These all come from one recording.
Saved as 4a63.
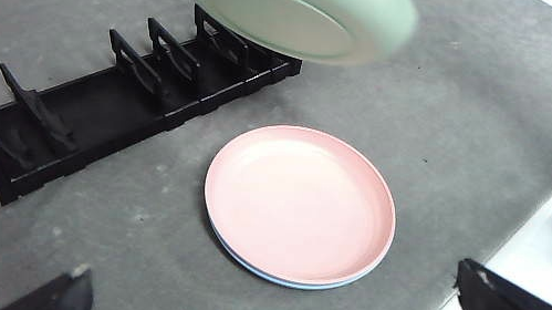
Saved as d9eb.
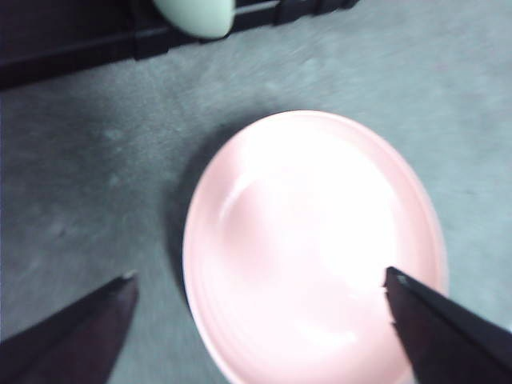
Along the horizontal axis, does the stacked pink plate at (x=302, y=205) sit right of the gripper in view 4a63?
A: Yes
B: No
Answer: A
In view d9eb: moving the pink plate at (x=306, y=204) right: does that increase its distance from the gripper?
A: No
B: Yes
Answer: B
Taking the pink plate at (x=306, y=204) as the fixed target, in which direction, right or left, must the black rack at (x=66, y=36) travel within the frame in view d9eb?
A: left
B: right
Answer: B
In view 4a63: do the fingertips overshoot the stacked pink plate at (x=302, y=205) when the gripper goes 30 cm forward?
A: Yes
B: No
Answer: B
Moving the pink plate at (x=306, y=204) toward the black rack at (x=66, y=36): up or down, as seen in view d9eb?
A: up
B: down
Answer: A
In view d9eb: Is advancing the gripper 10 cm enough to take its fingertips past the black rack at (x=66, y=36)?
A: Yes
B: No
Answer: B
